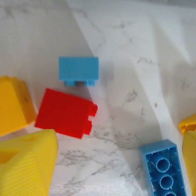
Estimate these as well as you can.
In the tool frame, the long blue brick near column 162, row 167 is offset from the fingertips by 3.9cm to the right, 7.6cm down and 3.8cm forward.
